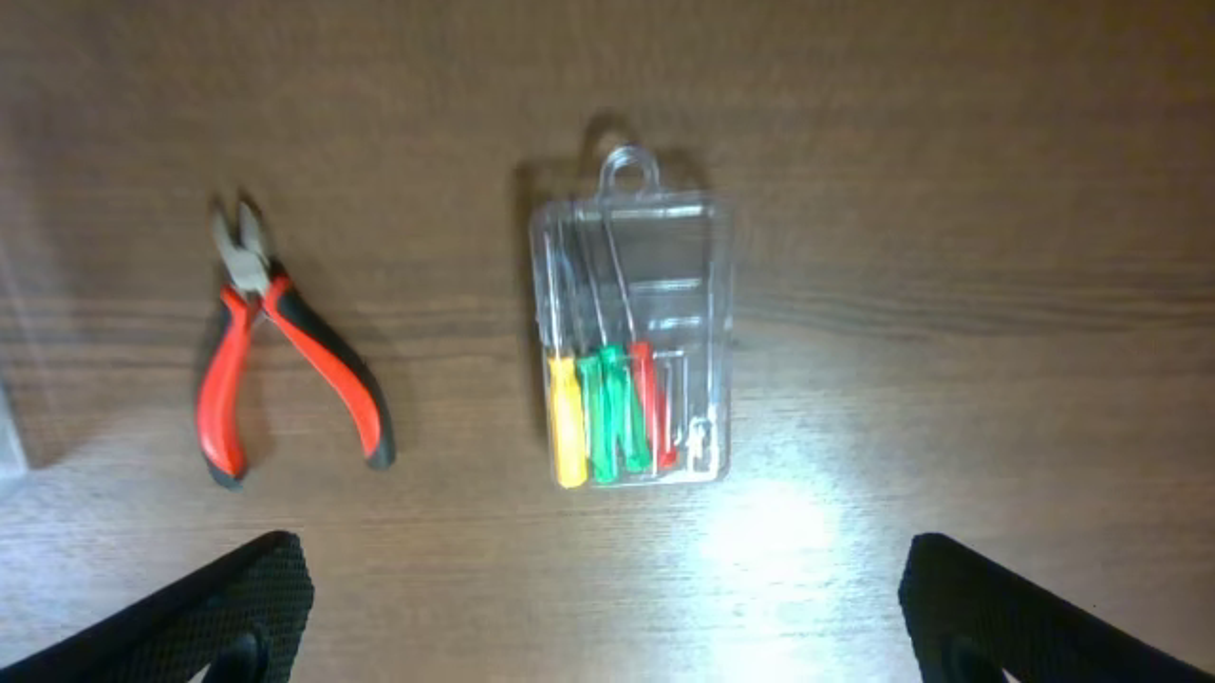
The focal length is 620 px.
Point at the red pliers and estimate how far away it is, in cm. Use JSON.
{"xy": [259, 291], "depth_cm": 22.1}
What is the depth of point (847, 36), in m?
0.218
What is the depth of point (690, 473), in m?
0.267
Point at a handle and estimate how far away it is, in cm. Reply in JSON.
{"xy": [317, 342], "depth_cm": 22.7}
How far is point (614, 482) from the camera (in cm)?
24.7
